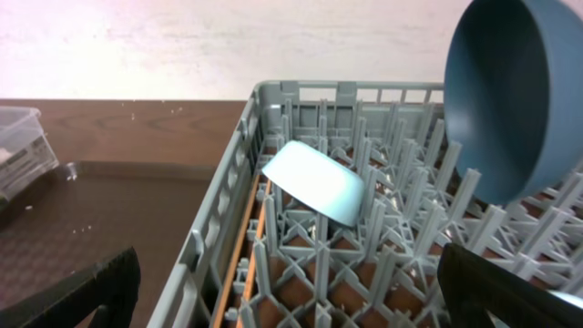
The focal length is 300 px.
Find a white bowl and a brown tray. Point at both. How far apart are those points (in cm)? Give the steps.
White bowl: pixel (304, 172), depth ≈ 28.2 cm
Brown tray: pixel (97, 208), depth ≈ 40.3 cm
Offset across the image ≈ 28.2 cm
Depth offset = 40.3 - 28.2 = 12.1 cm
Distance = sqrt(offset across the image^2 + depth offset^2) = sqrt(28.2^2 + 12.1^2) = 30.7 cm
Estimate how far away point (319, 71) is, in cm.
61.0
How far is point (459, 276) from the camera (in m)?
0.08
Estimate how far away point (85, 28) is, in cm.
59.5
